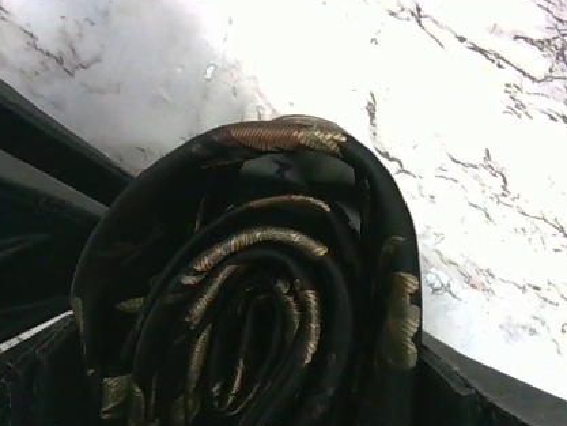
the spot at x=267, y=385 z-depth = 119 mm
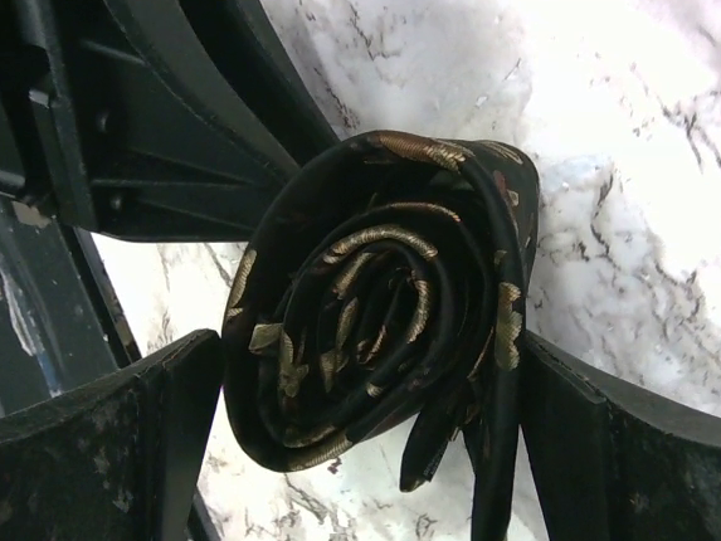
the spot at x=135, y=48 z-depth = 108 mm
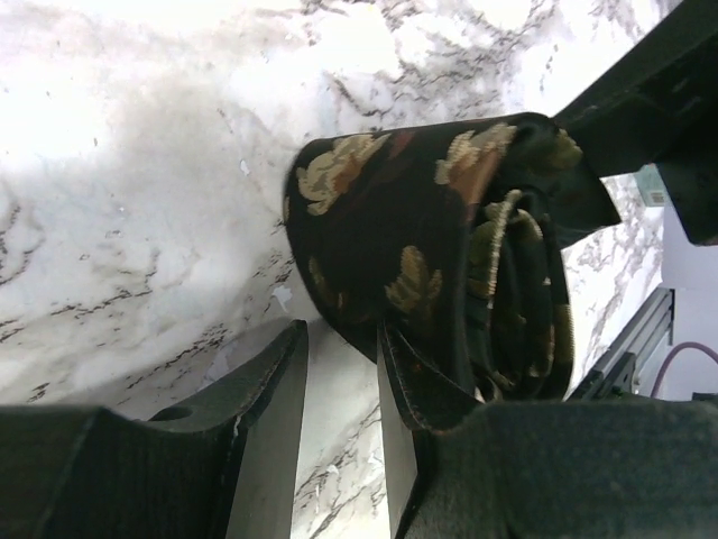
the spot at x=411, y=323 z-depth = 125 mm
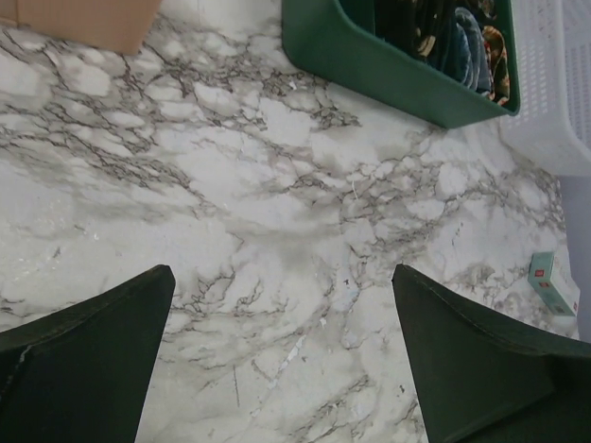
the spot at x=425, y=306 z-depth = 114 mm
